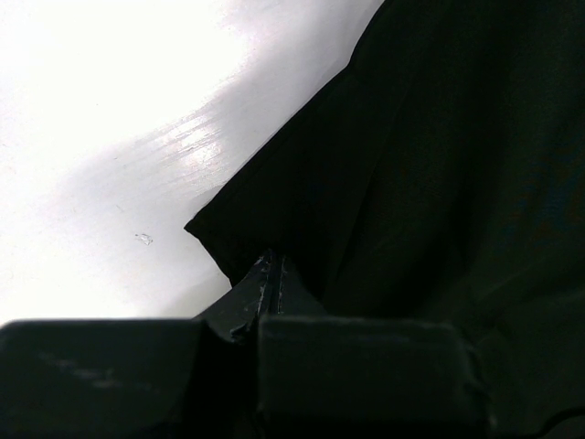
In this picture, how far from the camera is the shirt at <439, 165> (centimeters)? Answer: Around 13.5cm.
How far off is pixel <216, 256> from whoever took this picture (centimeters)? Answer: Around 14.9cm.
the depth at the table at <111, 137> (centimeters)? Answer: Around 13.1cm.
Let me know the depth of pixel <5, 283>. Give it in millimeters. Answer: Around 157mm.
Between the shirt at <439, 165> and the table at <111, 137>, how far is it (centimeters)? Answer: Around 12.3cm.
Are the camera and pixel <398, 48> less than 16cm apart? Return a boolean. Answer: True
